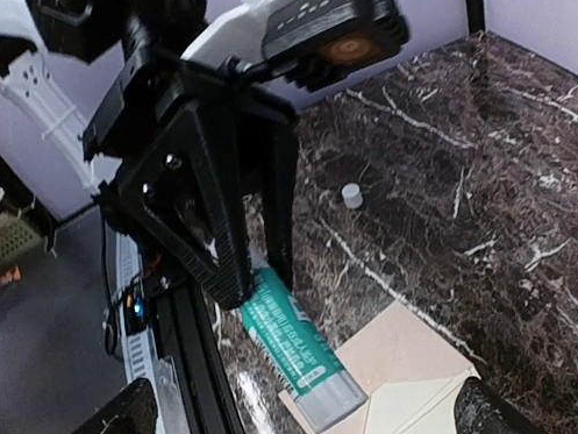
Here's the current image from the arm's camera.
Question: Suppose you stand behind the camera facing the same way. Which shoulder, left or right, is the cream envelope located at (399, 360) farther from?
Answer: left

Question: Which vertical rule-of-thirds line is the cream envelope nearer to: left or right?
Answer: right

